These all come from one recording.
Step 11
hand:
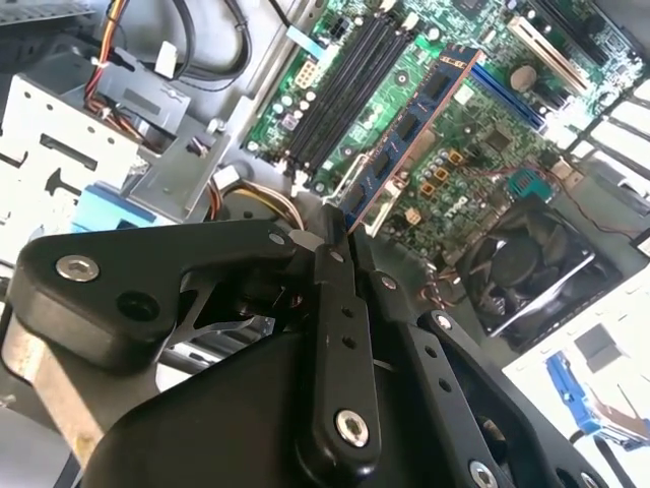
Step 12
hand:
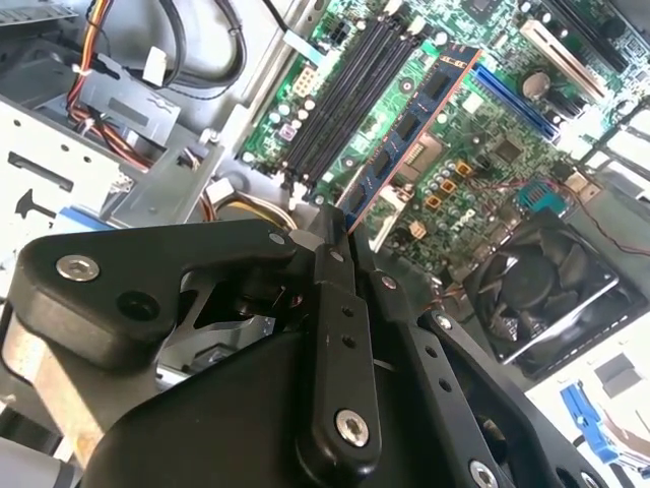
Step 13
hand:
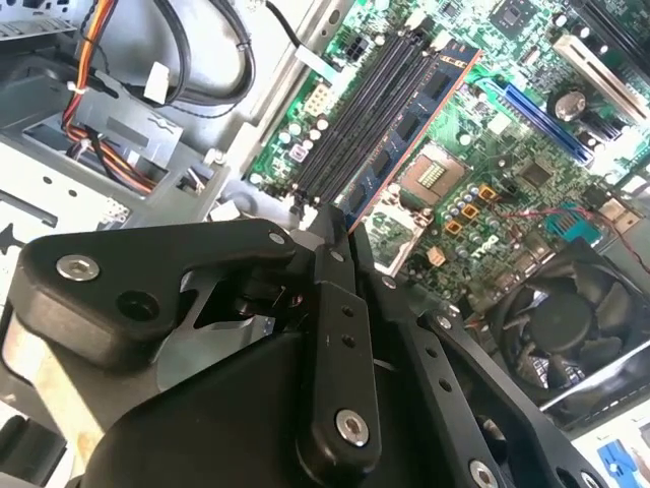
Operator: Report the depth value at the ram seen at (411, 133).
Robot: ~14.5 centimeters
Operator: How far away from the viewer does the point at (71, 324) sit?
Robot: ~6.3 centimeters
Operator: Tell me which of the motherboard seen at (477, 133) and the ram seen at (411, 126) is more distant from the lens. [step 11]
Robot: the motherboard
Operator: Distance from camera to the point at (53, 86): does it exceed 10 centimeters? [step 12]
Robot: yes
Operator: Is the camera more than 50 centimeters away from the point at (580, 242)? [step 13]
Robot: no
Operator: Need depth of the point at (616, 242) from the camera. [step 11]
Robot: ~26.8 centimeters
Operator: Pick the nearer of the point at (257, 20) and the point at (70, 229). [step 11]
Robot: the point at (70, 229)
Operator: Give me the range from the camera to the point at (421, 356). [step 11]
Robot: ~8.5 centimeters
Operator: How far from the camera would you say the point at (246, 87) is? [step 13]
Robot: ~28.4 centimeters
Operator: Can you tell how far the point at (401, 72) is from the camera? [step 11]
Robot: ~32.3 centimeters
